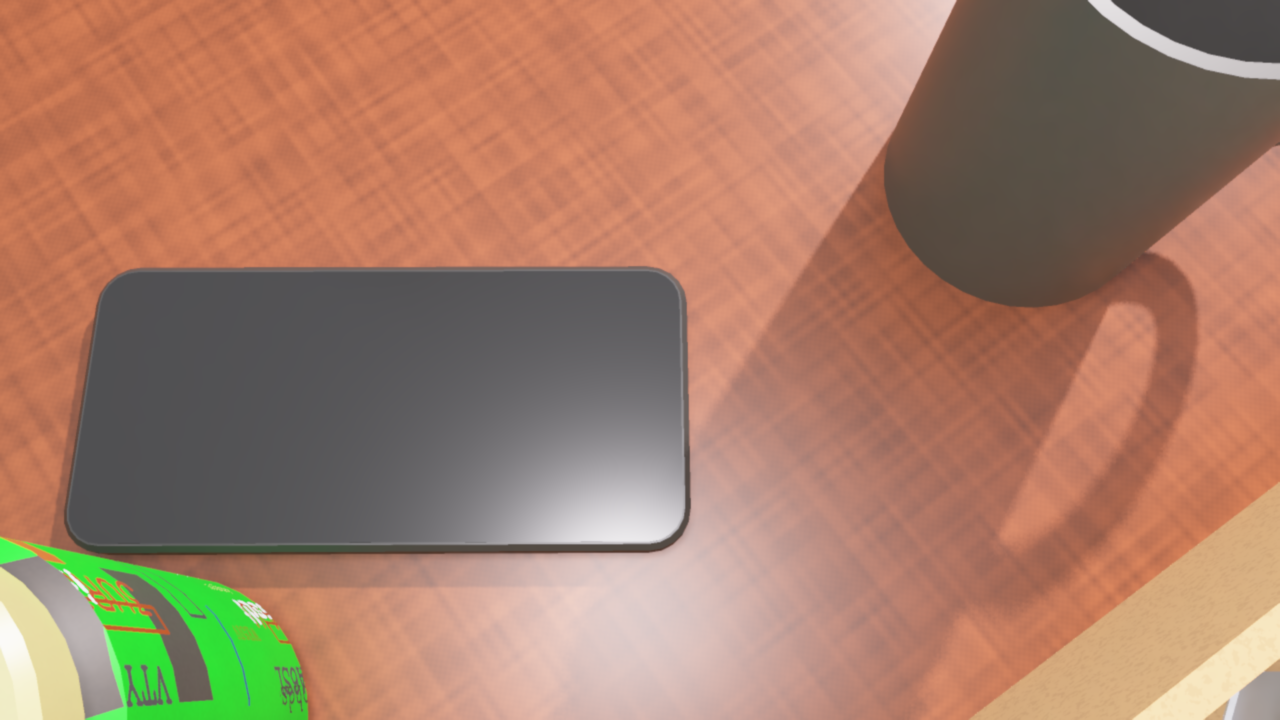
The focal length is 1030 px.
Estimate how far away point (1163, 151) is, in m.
0.194
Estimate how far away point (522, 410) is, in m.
0.258
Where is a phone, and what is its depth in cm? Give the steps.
Pixel: (384, 412)
Edge pixels: (80, 411), (688, 409)
Size in the image = sqrt((688 - 80)^2 + (411 - 409)^2) = 608 px
True size: about 15.2 cm
Distance from the camera = focal length * true size / size in the image = 1030 * 15.2 / 608 = 25.8 cm
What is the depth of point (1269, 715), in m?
0.229
